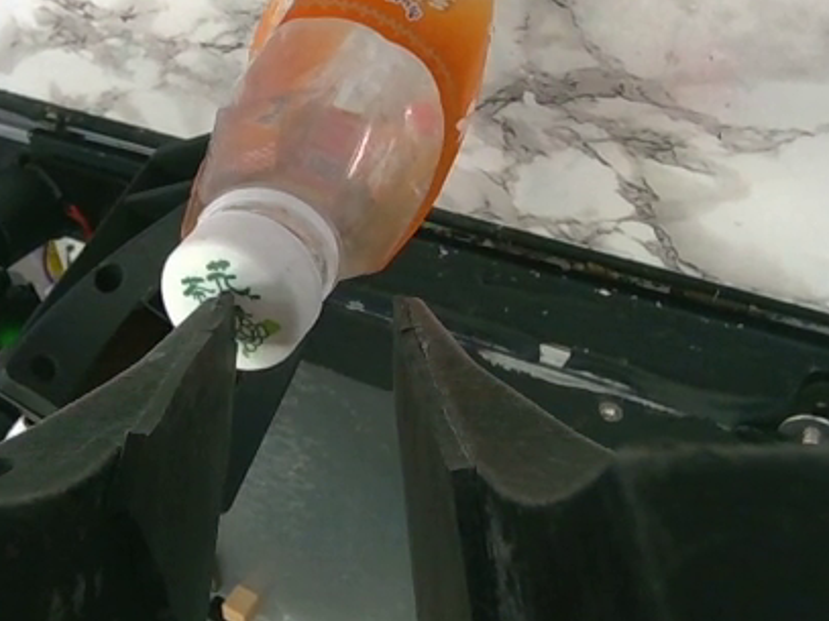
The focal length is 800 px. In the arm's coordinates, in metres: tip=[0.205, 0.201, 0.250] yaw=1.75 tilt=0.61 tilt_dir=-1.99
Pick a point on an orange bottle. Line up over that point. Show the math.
Orange bottle: pixel (337, 139)
Going straight down, the gripper lands at: (420, 212)
Gap right in the picture ~ -0.014 m
Gap up in the picture ~ 0.020 m
Picture right, in the arm's axes = (cos(yaw), sin(yaw)) = (cos(1.75), sin(1.75)) = (-0.178, 0.984)
Picture up, in the arm's axes = (-sin(yaw), cos(yaw)) = (-0.984, -0.178)
Move = gap right * picture right + gap up * picture up = -0.014 * (-0.178, 0.984) + 0.020 * (-0.984, -0.178) = (-0.017, -0.017) m
Target = tip + move = (0.205, 0.201) + (-0.017, -0.017) = (0.188, 0.184) m
Length of the move = sqrt((-0.017)**2 + (-0.017)**2) = 0.024 m
Lined up before moving (within 0.02 m)? 0.024 >= 0.02, so no
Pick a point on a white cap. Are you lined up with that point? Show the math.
White cap: pixel (243, 251)
Going straight down, the gripper lands at: (420, 212)
Gap right in the picture ~ -0.012 m
Gap up in the picture ~ 0.012 m, after correcting for the viewing angle (in raw pixels, the point is below the landing spot)
Picture right, in the arm's axes = (cos(yaw), sin(yaw)) = (cos(1.75), sin(1.75)) = (-0.178, 0.984)
Picture up, in the arm's axes = (-sin(yaw), cos(yaw)) = (-0.984, -0.178)
Move = gap right * picture right + gap up * picture up = -0.012 * (-0.178, 0.984) + 0.012 * (-0.984, -0.178) = (-0.010, -0.014) m
Target = tip + move = (0.205, 0.201) + (-0.010, -0.014) = (0.195, 0.187) m
Length of the move = sqrt((-0.010)**2 + (-0.014)**2) = 0.017 m
Lined up (within 0.02 m)? 0.017 < 0.02, so yes
